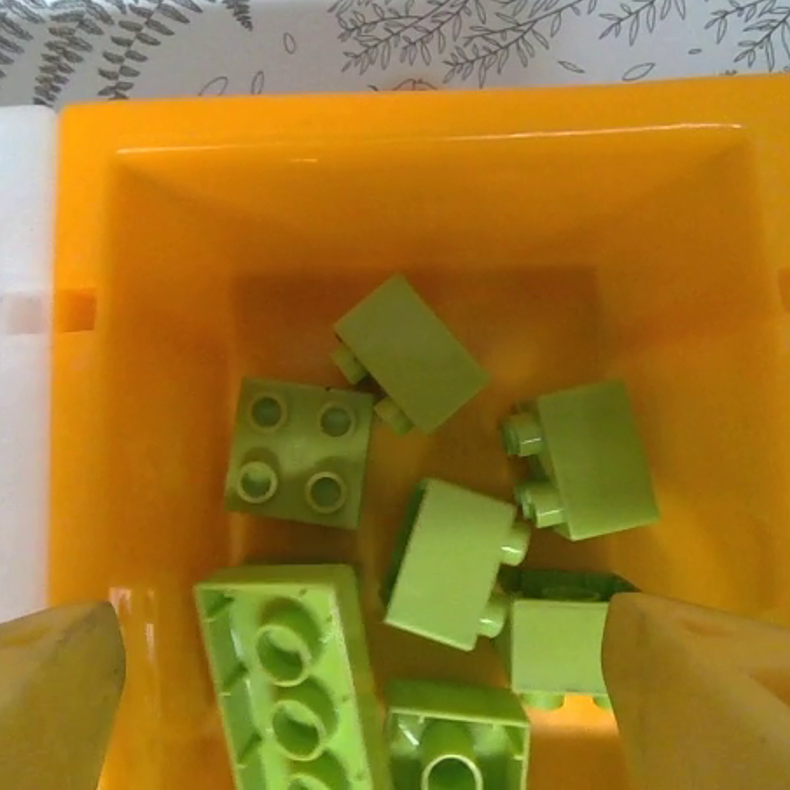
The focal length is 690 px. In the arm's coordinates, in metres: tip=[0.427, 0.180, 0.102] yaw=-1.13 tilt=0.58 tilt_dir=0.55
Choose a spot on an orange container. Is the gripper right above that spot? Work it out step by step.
Orange container: pixel (623, 231)
Going straight down, the gripper lands at: (381, 561)
Gap right in the image ≈ 0.052 m
Gap up in the image ≈ 0.068 m
Image right, in the arm's axes = (cos(yaw), sin(yaw)) = (cos(-1.13), sin(-1.13)) = (0.427, -0.904)
Image up, in the arm's axes = (-sin(yaw), cos(yaw)) = (0.904, 0.427)
Move = gap right · image right + gap up · image up = 0.052 · (0.427, -0.904) + 0.068 · (0.904, 0.427) = (0.084, -0.018) m
New position = tip + move = (0.427, 0.180) + (0.084, -0.018) = (0.511, 0.162) m
Distance to move = √(0.084² + (-0.018)²) = 0.086 m
Lined up (within 0.02 m)? 0.086 ≥ 0.02, so no
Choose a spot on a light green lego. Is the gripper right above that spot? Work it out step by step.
Light green lego: pixel (282, 624)
Going straight down, the gripper lands at: (381, 561)
Gap right in the image ≈ -0.018 m
Gap up in the image ≈ -0.008 m
Image right, in the arm's axes = (cos(yaw), sin(yaw)) = (cos(-1.13), sin(-1.13)) = (0.427, -0.904)
Image up, in the arm's axes = (-sin(yaw), cos(yaw)) = (0.904, 0.427)
Move = gap right · image right + gap up · image up = -0.018 · (0.427, -0.904) + (-0.008) · (0.904, 0.427) = (-0.015, 0.013) m
New position = tip + move = (0.427, 0.180) + (-0.015, 0.013) = (0.412, 0.193) m
Distance to move = √((-0.015)² + 0.013²) = 0.01985 m
Lined up (within 0.02 m)? 0.01985 < 0.02, so yes
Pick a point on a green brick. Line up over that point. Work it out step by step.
Green brick: pixel (301, 436)
Going straight down, the gripper lands at: (381, 561)
Gap right in the image ≈ -0.017 m
Gap up in the image ≈ 0.029 m
Image right, in the arm's axes = (cos(yaw), sin(yaw)) = (cos(-1.13), sin(-1.13)) = (0.427, -0.904)
Image up, in the arm's axes = (-sin(yaw), cos(yaw)) = (0.904, 0.427)
Move = gap right · image right + gap up · image up = -0.017 · (0.427, -0.904) + 0.029 · (0.904, 0.427) = (0.019, 0.028) m
New position = tip + move = (0.427, 0.180) + (0.019, 0.028) = (0.446, 0.208) m
Distance to move = √(0.019² + 0.028²) = 0.034 m
Lined up already (within 0.02 m)? 0.034 ≥ 0.02, so no
